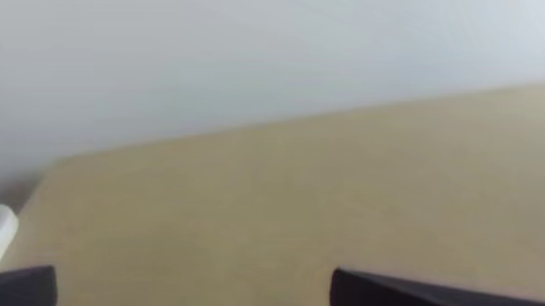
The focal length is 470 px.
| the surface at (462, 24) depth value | 0.66 metres |
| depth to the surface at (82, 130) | 0.67 metres |
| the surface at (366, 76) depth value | 0.68 metres |
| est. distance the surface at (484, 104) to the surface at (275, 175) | 0.28 metres |
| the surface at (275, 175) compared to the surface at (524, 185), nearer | the surface at (524, 185) |
